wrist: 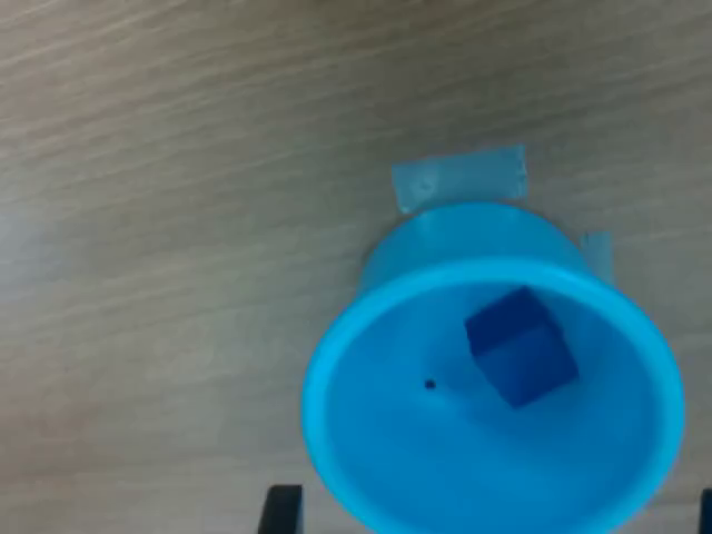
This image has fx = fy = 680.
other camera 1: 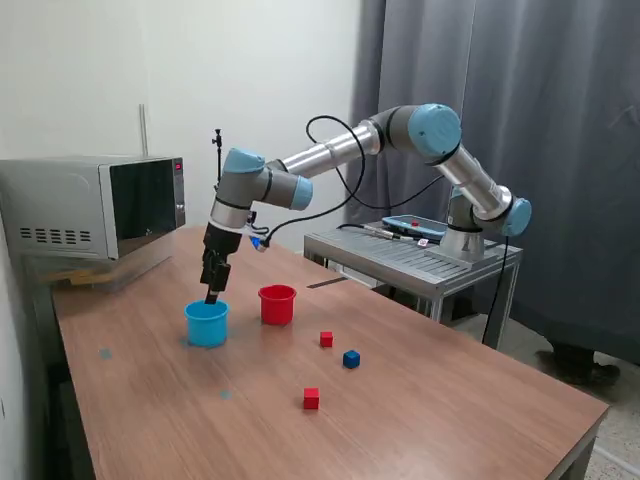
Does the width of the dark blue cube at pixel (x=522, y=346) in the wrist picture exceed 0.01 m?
yes
